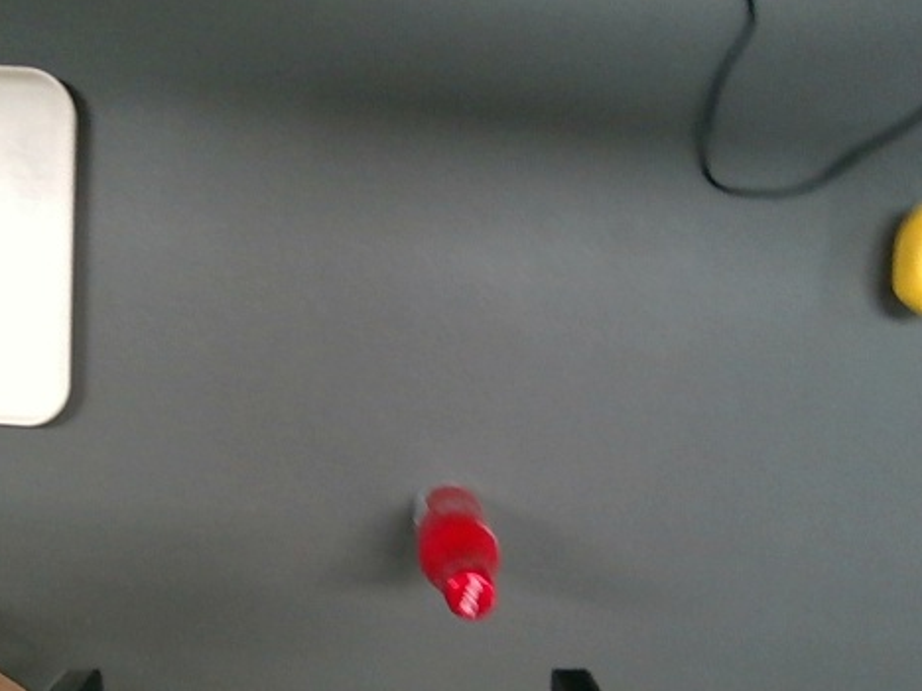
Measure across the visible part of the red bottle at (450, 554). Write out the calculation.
Actual size ≈ 5.2 cm
Edges: (418, 558), (500, 548)
Apparent size = √((500 − 418)² + (558 − 548)²) = 83 px
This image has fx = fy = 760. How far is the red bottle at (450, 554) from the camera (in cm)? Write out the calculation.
Distance from the camera = focal length × actual size / apparent size = 760 × 5.2 / 83 = 47.6 cm
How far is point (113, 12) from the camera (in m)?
0.560
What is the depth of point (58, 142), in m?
0.572
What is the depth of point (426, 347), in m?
0.587
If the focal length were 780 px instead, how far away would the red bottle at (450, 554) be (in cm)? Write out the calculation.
Distance from the camera = focal length × actual size / apparent size = 780 × 5.2 / 83 = 48.9 cm
